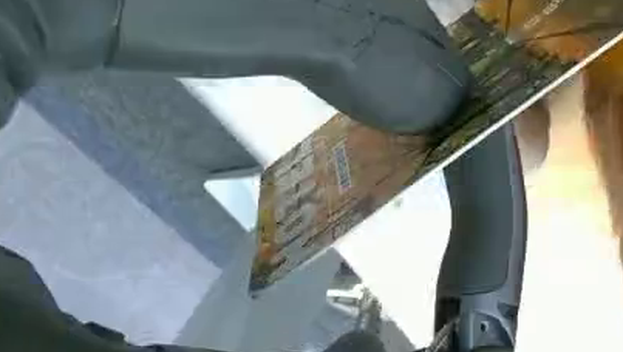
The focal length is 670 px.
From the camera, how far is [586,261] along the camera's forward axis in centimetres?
27.0

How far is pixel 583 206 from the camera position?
0.24 metres

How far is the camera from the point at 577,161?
22.8 cm

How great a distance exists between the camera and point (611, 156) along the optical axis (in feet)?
0.39

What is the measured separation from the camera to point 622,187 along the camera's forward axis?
0.12m

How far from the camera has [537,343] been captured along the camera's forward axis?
1.088ft

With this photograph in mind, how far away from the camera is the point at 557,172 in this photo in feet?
0.77
